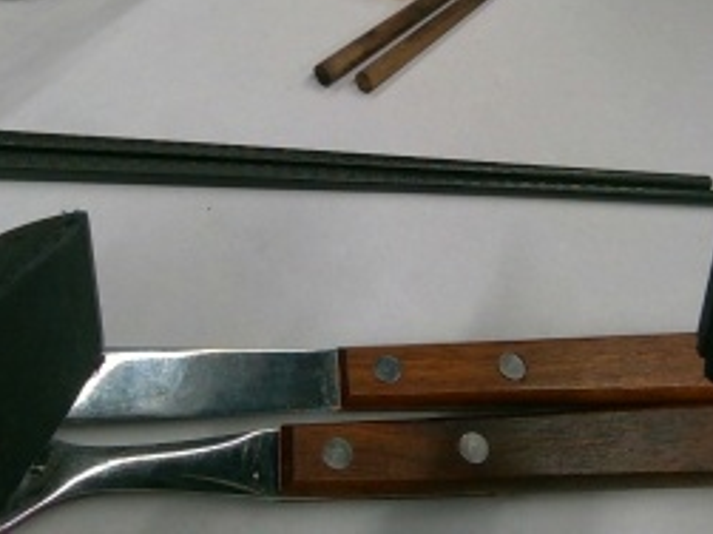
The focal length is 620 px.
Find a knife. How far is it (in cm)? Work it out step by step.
Location: (626, 370)
Endpoints: (395, 344), (397, 409)
Size in pixels = √((397 − 395)² + (409 − 344)²) = 65 px
Physical size ≈ 1.3 cm
Distance from the camera = focal length × physical size / size in pixels = 620 × 1.3 / 65 = 12.4 cm
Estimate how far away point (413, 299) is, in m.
0.150
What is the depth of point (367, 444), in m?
0.117
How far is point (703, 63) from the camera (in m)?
0.228
